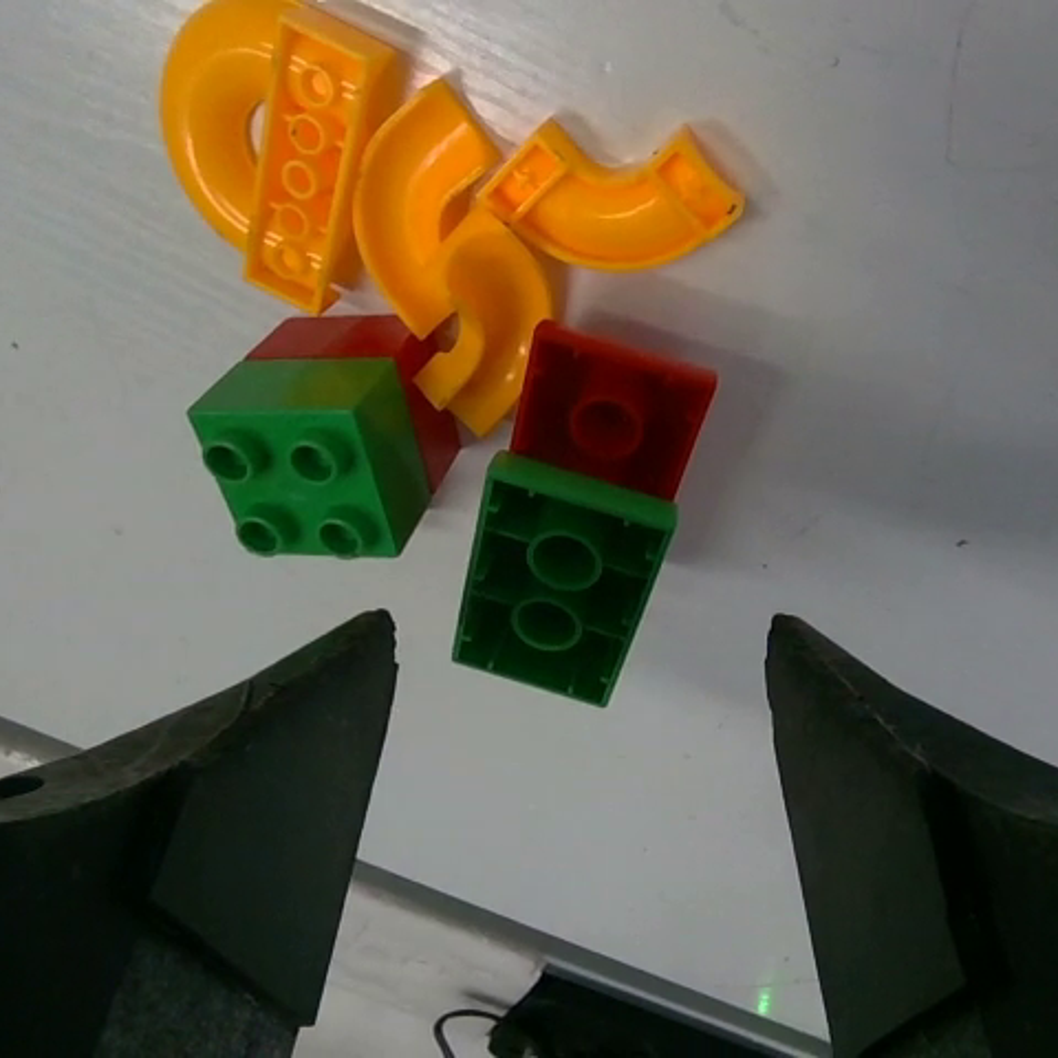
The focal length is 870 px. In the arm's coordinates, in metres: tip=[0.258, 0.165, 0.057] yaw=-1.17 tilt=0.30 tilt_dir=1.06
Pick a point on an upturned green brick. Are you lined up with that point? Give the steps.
Upturned green brick: at (565, 578)
Going straight down, the gripper lands at: (585, 605)
Error right in the picture ≈ -0.003 m
Error up in the picture ≈ 0.007 m
Picture right, in the arm's axes = (cos(yaw), sin(yaw)) = (cos(-1.17), sin(-1.17)) = (0.390, -0.921)
Picture up, in the arm's axes = (-sin(yaw), cos(yaw)) = (0.921, 0.390)
Move = error right × picture right + error up × picture up = -0.003 × (0.390, -0.921) + 0.007 × (0.921, 0.390) = (0.005, 0.005) m
Target = tip + move = (0.258, 0.165) + (0.005, 0.005) = (0.263, 0.170) m
Distance to move = √(0.005² + 0.005²) = 0.007 m
Lined up (within 0.02 m)? 0.007 < 0.02, so yes
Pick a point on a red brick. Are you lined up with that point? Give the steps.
Red brick: at (613, 411)
Going straight down, the gripper lands at: (585, 605)
Error right in the picture ≈ 0.002 m
Error up in the picture ≈ 0.028 m
Picture right, in the arm's axes = (cos(yaw), sin(yaw)) = (cos(-1.17), sin(-1.17)) = (0.390, -0.921)
Picture up, in the arm's axes = (-sin(yaw), cos(yaw)) = (0.921, 0.390)
Move = error right × picture right + error up × picture up = 0.002 × (0.390, -0.921) + 0.028 × (0.921, 0.390) = (0.027, 0.009) m
Target = tip + move = (0.258, 0.165) + (0.027, 0.009) = (0.285, 0.174) m
Distance to move = √(0.027² + 0.009²) = 0.028 m
Lined up (within 0.02 m)? 0.028 ≥ 0.02, so no
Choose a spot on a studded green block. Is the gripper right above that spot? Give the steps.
Studded green block: at (309, 457)
Going straight down, the gripper lands at: (585, 605)
Error right in the picture ≈ -0.047 m
Error up in the picture ≈ 0.025 m
Picture right, in the arm's axes = (cos(yaw), sin(yaw)) = (cos(-1.17), sin(-1.17)) = (0.390, -0.921)
Picture up, in the arm's axes = (-sin(yaw), cos(yaw)) = (0.921, 0.390)
Move = error right × picture right + error up × picture up = -0.047 × (0.390, -0.921) + 0.025 × (0.921, 0.390) = (0.005, 0.053) m
Target = tip + move = (0.258, 0.165) + (0.005, 0.053) = (0.263, 0.218) m
Distance to move = √(0.005² + 0.053²) = 0.053 m
Lined up (within 0.02 m)? 0.053 ≥ 0.02, so no
